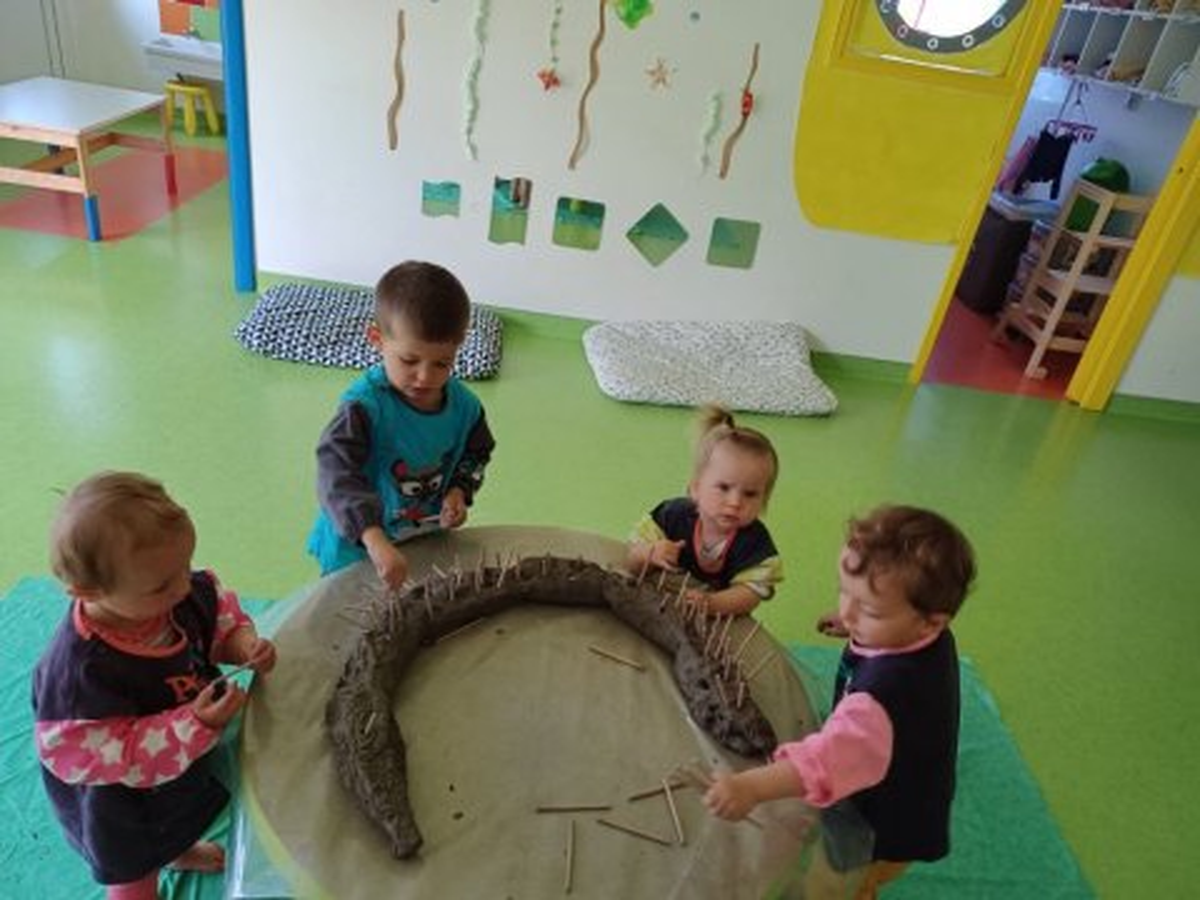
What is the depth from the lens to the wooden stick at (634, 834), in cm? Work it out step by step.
Opposite edges: (596, 819), (671, 846)
Physical span across the view ≈ 9.9 cm
Span in the image = sqrt((671 - 596)^2 + (846 - 819)^2) = 80 px
Focal length ≈ 870 px
Depth = focal length * physical span / span in the image = 870 * 9.9 / 80 = 107.7 cm
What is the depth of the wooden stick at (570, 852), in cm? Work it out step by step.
Opposite edges: (572, 820), (568, 894)
Physical span across the view ≈ 8.8 cm
Span in the image = sqrt((572 - 568)^2 + (894 - 820)^2) = 74 px
Depth = focal length * physical span / span in the image = 870 * 8.8 / 74 = 103.5 cm
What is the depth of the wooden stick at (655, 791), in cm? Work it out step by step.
Opposite edges: (632, 803), (687, 778)
Physical span across the view ≈ 7.8 cm
Span in the image = sqrt((687 - 632)^2 + (803 - 778)^2) = 60 px
Depth = focal length * physical span / span in the image = 870 * 7.8 / 60 = 113.1 cm
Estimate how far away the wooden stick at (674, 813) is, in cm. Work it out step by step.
Opposite edges: (668, 780), (681, 846)
Physical span across the view ≈ 8.6 cm
Span in the image = sqrt((681 - 668)^2 + (846 - 780)^2) = 67 px
Depth = focal length * physical span / span in the image = 870 * 8.6 / 67 = 111.7 cm
